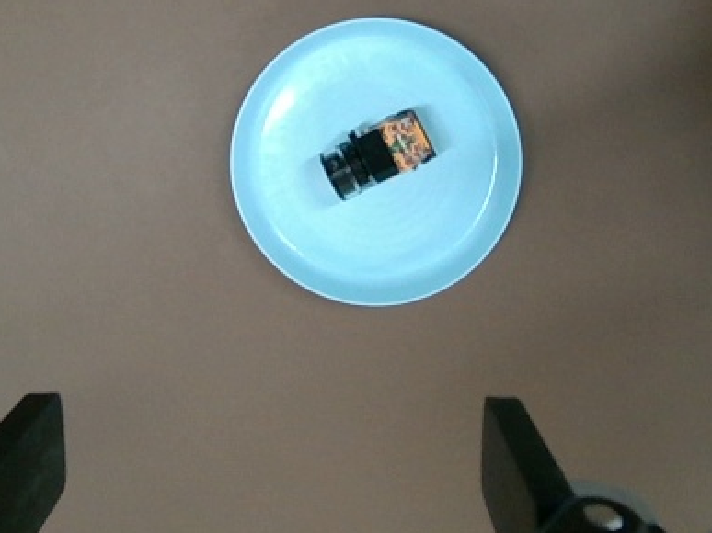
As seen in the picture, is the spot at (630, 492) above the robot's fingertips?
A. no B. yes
A. no
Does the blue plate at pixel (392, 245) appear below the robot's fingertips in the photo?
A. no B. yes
A. no
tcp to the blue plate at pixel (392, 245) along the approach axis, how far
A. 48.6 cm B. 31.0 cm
B. 31.0 cm
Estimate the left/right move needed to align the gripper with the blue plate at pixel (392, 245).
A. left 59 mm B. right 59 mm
B. right 59 mm
